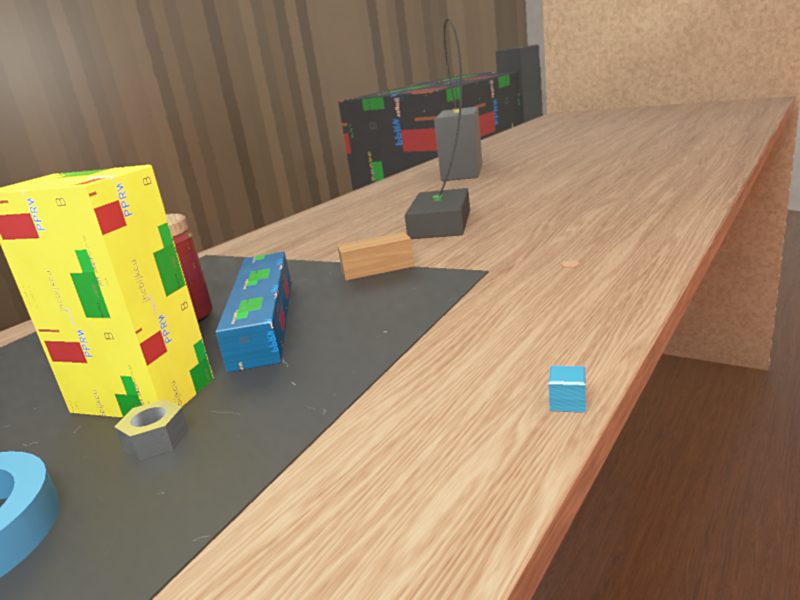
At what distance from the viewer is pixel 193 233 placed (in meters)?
3.522

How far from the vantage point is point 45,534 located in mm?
338

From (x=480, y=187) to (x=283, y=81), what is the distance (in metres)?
2.897

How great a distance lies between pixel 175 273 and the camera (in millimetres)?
446

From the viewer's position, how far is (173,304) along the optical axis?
1.457 ft

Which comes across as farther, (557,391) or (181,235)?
(181,235)

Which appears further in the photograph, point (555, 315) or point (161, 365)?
point (555, 315)

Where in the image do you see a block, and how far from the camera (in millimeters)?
[376, 255], 668 millimeters

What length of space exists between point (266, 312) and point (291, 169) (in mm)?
3379

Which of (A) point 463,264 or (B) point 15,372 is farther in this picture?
(A) point 463,264

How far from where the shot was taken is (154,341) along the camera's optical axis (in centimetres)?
42.6

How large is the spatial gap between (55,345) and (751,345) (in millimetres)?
1919

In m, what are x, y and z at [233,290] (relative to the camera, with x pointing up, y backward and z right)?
(0.009, -0.570, -0.162)

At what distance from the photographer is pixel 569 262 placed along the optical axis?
0.628 metres

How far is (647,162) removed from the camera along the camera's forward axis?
3.382 ft

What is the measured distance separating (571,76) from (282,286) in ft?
5.008

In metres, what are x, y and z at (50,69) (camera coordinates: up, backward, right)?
(1.158, -2.953, -1.756)

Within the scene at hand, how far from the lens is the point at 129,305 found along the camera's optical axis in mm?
404
